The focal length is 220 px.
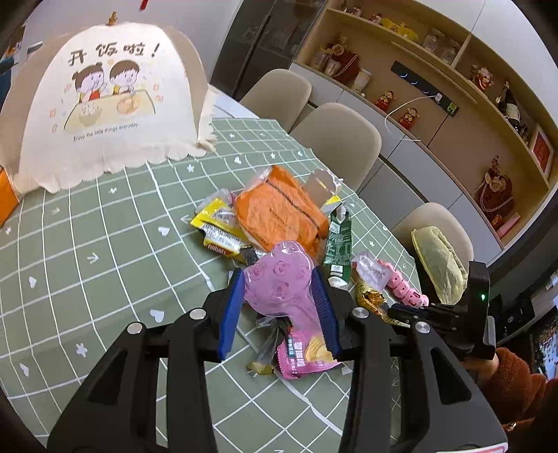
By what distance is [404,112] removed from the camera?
1.01 metres

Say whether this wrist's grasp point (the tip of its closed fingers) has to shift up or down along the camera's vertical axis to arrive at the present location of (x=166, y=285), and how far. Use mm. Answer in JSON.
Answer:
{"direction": "down", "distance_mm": 32}

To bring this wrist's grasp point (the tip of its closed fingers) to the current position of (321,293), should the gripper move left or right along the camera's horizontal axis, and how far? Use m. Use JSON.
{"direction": "right", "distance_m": 0.021}

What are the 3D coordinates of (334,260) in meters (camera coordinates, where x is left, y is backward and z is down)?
(-0.072, -0.259, 0.047)

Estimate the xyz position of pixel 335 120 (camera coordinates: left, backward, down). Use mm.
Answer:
(-281, -919, -492)

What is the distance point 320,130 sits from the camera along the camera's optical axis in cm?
95.7

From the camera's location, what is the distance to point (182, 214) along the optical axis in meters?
0.27

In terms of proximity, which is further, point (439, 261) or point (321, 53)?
point (321, 53)

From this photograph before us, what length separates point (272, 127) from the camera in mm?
587

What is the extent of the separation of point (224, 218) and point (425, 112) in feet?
4.39

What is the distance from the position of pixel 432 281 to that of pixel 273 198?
0.43 m

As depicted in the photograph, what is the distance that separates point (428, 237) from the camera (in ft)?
1.40

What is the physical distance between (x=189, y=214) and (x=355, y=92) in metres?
1.11

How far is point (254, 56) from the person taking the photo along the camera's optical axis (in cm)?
124.9

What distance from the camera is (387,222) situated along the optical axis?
1.08 metres

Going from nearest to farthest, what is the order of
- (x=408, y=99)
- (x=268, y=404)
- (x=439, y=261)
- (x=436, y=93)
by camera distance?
(x=268, y=404) < (x=439, y=261) < (x=436, y=93) < (x=408, y=99)

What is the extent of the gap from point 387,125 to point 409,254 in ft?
2.43

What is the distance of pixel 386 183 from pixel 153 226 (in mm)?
1094

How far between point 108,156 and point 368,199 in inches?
45.86

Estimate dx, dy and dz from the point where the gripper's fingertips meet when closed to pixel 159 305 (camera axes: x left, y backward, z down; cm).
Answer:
(12.0, -5.3, 5.0)

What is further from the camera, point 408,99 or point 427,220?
point 408,99

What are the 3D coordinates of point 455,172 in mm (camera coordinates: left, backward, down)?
(-1084, -935, -306)

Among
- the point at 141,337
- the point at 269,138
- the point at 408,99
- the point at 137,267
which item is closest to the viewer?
the point at 141,337

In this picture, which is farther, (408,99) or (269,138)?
(408,99)

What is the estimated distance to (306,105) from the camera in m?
1.12

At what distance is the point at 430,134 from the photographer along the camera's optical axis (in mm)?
964

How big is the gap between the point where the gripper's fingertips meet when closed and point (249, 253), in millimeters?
116
